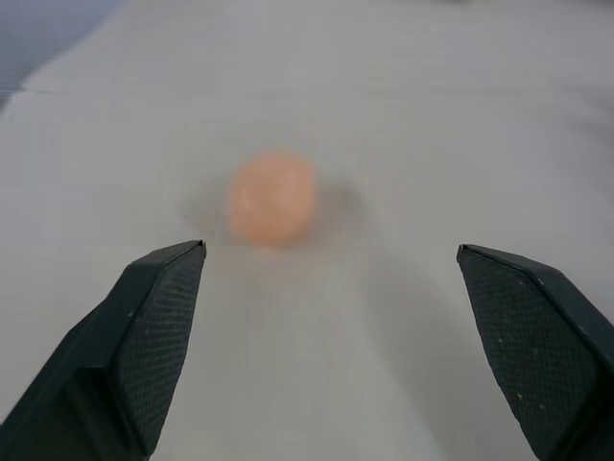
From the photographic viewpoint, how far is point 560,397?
0.06 m

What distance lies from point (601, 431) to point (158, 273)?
0.08 m

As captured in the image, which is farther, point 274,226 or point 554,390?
point 274,226

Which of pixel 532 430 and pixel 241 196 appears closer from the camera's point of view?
pixel 532 430

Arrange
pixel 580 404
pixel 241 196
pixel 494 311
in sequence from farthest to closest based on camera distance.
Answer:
pixel 241 196 → pixel 494 311 → pixel 580 404

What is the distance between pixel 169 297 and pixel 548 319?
0.07 metres

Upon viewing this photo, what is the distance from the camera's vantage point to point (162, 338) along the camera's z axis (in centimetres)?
7.1

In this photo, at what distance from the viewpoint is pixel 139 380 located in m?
0.06

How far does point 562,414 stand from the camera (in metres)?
0.06

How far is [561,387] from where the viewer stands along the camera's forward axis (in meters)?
0.06

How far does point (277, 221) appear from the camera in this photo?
0.611 feet

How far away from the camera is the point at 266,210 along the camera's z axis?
18.3cm

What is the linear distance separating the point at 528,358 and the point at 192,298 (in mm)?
72

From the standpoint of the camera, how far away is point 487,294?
0.09m

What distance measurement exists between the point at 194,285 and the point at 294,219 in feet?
0.34

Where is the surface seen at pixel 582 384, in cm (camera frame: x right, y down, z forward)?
(4.4, 2.4, 5.9)

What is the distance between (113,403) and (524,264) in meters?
0.08

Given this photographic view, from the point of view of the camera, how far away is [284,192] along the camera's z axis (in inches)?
7.36

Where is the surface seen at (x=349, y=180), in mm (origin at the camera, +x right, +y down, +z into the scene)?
(27, -31, 228)

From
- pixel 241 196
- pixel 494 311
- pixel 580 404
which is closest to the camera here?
pixel 580 404

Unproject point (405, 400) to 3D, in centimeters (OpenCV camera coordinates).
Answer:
(3.1, 5.3, 11.7)

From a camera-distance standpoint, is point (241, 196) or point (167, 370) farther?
point (241, 196)
